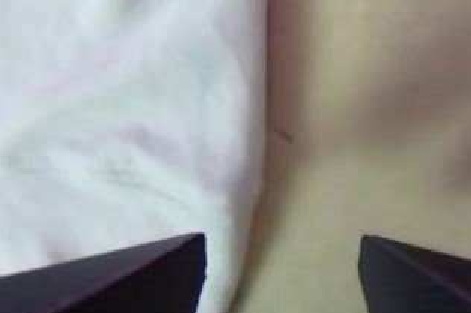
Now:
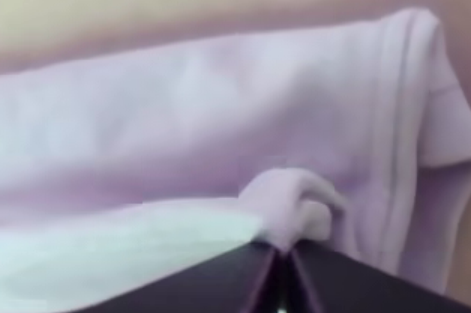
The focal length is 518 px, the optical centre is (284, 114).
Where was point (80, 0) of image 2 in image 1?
out of view
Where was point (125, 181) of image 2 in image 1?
out of view
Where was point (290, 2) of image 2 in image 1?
out of view
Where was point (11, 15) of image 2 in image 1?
out of view
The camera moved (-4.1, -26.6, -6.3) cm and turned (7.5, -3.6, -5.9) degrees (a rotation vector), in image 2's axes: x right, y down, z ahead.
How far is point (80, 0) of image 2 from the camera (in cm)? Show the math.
In image 1: out of view, so can't triangulate
Depth: about 17.3 cm
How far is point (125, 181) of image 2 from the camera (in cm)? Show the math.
In image 1: out of view, so can't triangulate
Depth: about 15.3 cm
